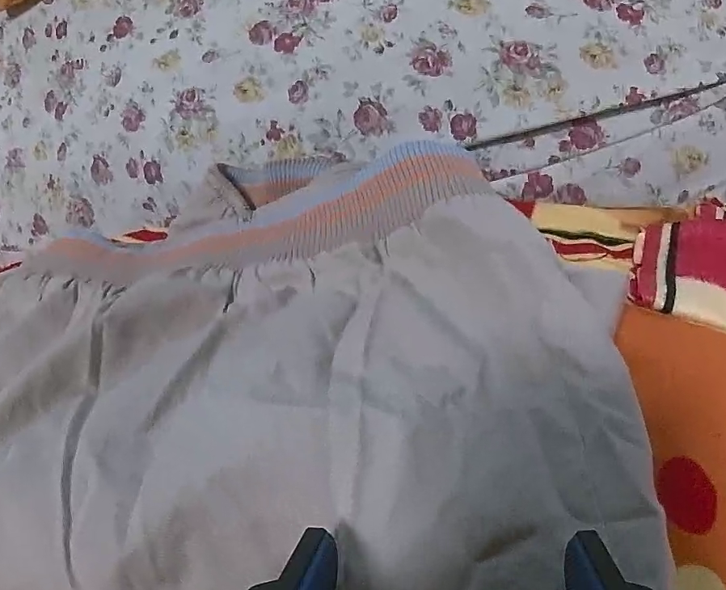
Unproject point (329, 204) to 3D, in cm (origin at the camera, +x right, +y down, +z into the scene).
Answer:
(-2.0, -5.1, 27.8)

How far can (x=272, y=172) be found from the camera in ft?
1.200

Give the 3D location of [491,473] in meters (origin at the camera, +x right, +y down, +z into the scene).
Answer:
(0.035, 0.048, 0.125)

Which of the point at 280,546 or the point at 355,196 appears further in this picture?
the point at 355,196

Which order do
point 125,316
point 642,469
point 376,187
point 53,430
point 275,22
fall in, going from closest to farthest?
1. point 642,469
2. point 53,430
3. point 125,316
4. point 376,187
5. point 275,22

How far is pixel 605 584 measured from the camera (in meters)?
0.073

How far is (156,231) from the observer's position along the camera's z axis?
419 millimetres

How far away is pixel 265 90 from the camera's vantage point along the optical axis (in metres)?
0.366

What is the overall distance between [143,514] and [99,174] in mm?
392

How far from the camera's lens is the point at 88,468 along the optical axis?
0.142m

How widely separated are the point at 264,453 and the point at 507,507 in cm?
7.4

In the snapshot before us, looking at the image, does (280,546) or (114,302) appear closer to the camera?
(280,546)

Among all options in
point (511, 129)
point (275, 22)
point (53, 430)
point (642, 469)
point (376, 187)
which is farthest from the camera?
point (275, 22)

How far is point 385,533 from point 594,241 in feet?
0.844

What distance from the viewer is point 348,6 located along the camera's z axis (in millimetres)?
352

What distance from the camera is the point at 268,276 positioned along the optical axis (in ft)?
0.813

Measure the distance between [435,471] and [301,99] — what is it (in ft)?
1.030

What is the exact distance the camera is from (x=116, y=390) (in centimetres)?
17.9

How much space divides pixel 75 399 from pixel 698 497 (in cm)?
25.3

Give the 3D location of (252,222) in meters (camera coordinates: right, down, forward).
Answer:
(-0.069, -0.047, 0.303)

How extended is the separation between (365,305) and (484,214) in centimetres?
7.0

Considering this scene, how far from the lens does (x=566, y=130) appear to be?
12.56 inches
